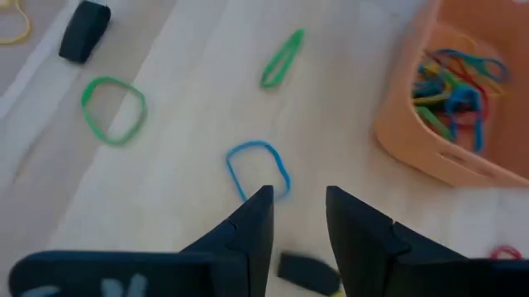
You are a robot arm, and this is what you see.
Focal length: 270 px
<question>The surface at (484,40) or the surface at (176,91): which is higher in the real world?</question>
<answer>The surface at (484,40) is higher.</answer>
